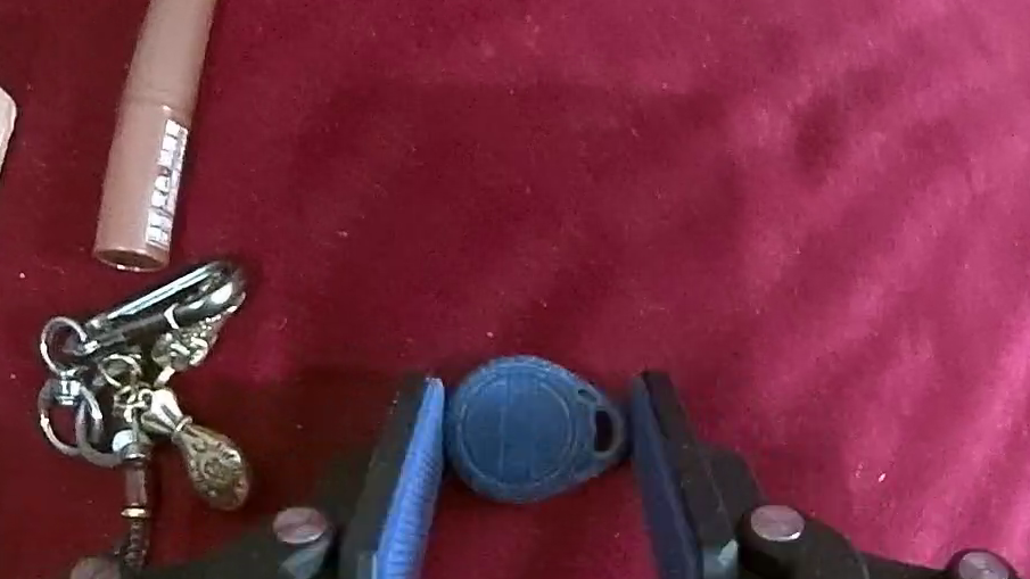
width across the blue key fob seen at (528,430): 2.9 cm
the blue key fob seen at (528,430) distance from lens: 11.7 cm
